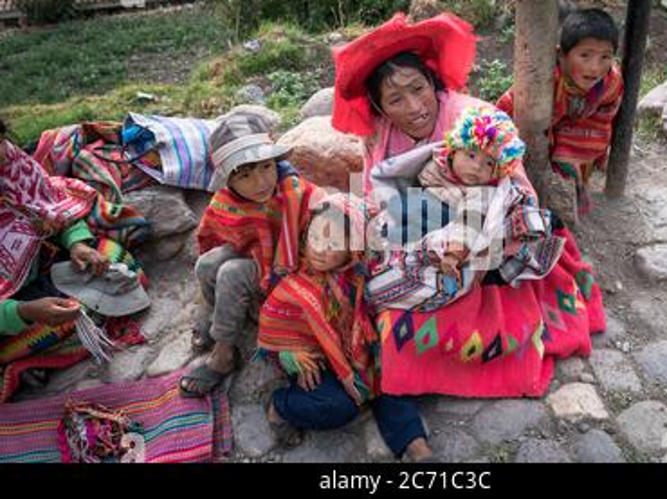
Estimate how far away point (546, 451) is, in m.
2.531
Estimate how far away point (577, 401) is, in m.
2.674
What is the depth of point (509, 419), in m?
2.643
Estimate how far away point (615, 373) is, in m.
2.818
